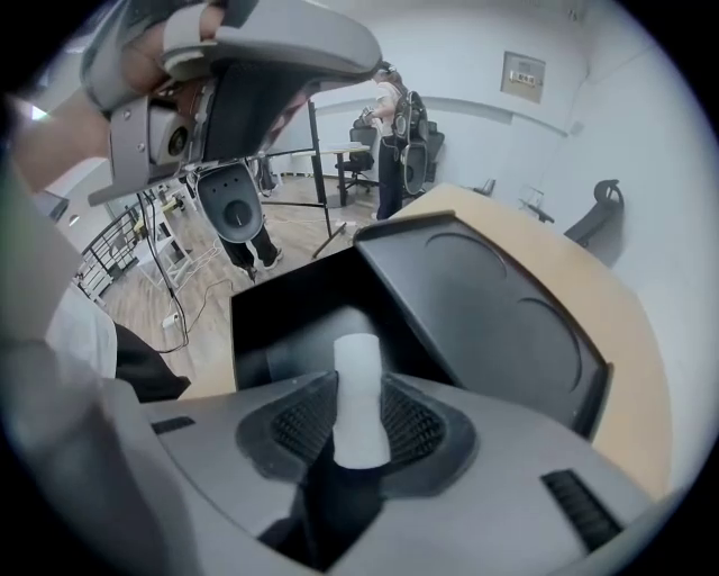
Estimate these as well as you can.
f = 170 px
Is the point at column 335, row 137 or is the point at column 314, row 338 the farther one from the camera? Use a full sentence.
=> Given the point at column 335, row 137 and the point at column 314, row 338, the farther one from the lens is the point at column 335, row 137.
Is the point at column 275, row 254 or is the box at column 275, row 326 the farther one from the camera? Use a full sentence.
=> Given the point at column 275, row 254 and the box at column 275, row 326, the farther one from the lens is the point at column 275, row 254.
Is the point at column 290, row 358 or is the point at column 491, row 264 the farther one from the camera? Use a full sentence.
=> Given the point at column 290, row 358 and the point at column 491, row 264, the farther one from the lens is the point at column 290, row 358.
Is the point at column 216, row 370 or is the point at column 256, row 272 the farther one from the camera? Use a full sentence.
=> Given the point at column 216, row 370 and the point at column 256, row 272, the farther one from the lens is the point at column 256, row 272.
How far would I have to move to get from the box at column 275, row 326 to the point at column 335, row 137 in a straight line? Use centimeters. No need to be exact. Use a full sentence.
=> The real-world distance between the box at column 275, row 326 and the point at column 335, row 137 is approximately 380 centimetres.
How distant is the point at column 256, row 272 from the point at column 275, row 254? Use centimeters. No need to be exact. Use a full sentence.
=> The Euclidean distance from the point at column 275, row 254 to the point at column 256, row 272 measures 25 centimetres.
